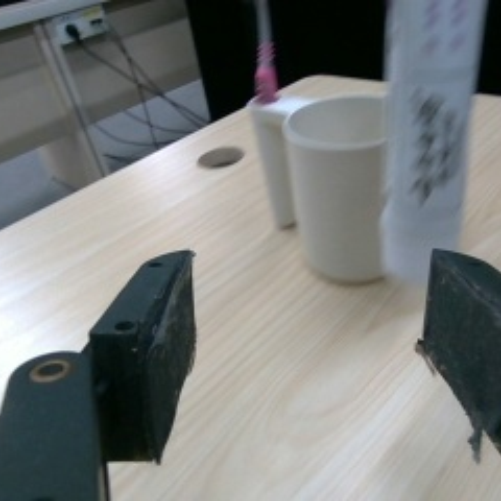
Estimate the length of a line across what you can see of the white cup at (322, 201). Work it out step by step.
Real size: about 10.9 cm
Opposite edges: (317, 101), (326, 276)
Apparent size = sqrt((326 - 317)^2 + (276 - 101)^2) = 175 px
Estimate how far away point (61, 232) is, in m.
0.393
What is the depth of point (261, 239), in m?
0.343
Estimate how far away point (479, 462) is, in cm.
19.1
